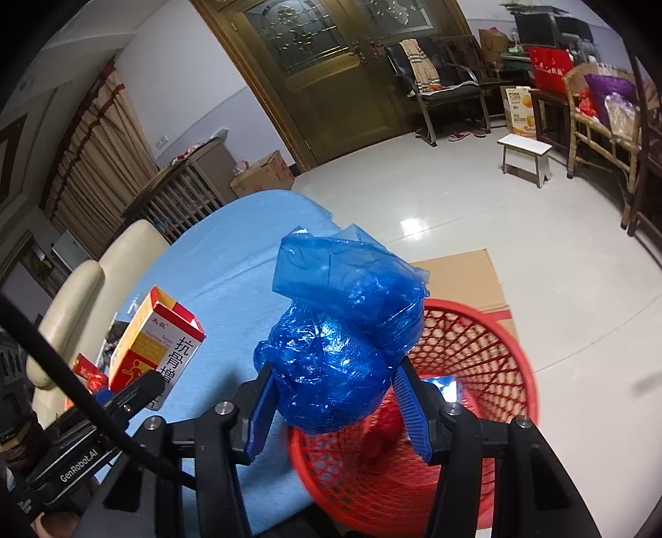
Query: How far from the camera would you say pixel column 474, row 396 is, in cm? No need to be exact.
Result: I'd say 28cm.
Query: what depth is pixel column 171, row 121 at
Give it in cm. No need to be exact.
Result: Close to 182cm.
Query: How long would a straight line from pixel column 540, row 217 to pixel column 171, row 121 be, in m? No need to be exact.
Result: Around 3.22m, point to point.
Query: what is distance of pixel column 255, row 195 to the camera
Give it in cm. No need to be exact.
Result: Pixel column 255, row 195 sits about 63cm away.
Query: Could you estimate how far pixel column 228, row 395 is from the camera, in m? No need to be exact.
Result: Around 0.23m.
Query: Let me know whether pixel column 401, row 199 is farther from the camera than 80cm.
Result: yes
